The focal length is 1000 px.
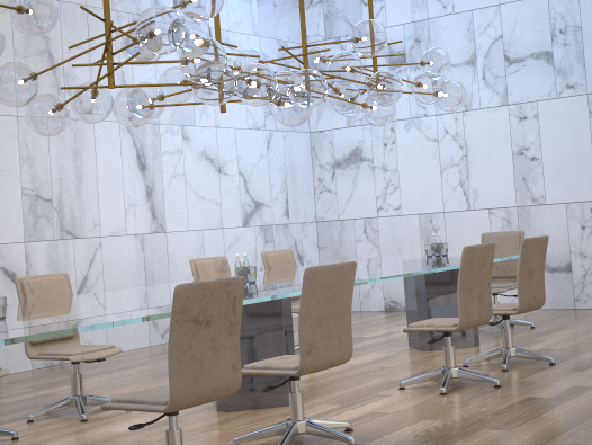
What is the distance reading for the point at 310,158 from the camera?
13.9m

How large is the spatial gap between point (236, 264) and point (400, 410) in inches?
61.6

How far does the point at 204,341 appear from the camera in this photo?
15.4ft

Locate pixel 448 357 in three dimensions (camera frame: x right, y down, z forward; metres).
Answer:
(1.09, 0.96, 7.15)

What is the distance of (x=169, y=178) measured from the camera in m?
11.6

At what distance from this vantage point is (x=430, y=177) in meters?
12.8

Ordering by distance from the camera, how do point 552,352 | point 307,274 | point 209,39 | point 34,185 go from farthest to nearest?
1. point 34,185
2. point 552,352
3. point 209,39
4. point 307,274

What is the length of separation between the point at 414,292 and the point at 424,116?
4.23 metres

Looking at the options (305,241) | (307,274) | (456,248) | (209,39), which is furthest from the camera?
(305,241)

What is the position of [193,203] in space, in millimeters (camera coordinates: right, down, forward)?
(-1223, -231, 11896)

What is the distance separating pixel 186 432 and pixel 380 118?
308 cm

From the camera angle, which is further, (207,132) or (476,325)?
(207,132)

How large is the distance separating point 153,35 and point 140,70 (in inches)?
232

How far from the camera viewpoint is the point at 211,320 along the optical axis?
4711mm

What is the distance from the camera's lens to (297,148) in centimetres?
1367

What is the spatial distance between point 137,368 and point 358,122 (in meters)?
5.40

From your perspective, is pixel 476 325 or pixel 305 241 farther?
pixel 305 241

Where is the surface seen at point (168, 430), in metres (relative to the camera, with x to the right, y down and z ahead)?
(-0.61, 1.00, 4.86)

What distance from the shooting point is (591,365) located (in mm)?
7588

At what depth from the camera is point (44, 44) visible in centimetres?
1022

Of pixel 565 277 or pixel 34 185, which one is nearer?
pixel 34 185

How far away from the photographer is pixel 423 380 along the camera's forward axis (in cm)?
717

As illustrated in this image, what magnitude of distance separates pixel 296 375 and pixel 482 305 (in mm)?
2138
